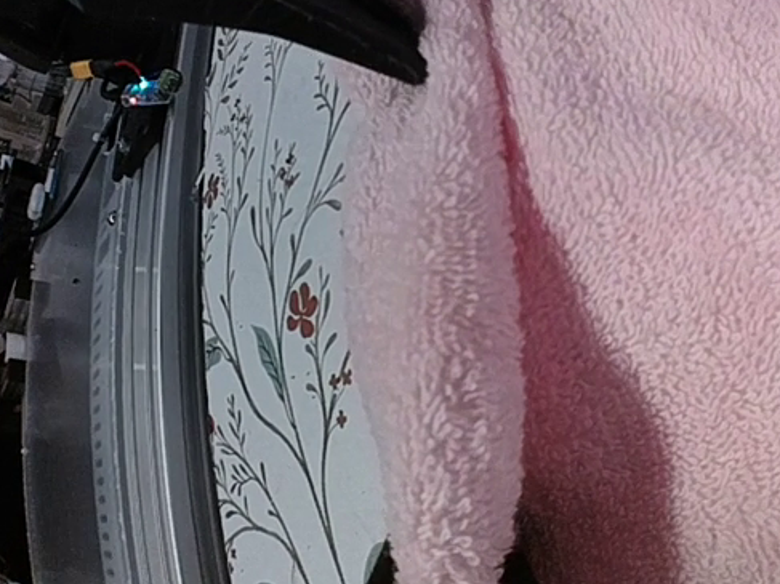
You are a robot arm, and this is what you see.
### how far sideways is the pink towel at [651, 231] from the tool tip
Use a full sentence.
The left/right displacement of the pink towel at [651, 231] relative to the tool tip is 0.028 meters right.

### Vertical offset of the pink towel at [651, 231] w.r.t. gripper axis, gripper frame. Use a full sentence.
According to the wrist camera, the pink towel at [651, 231] sits relative to the claw's center line at 0.056 meters up.

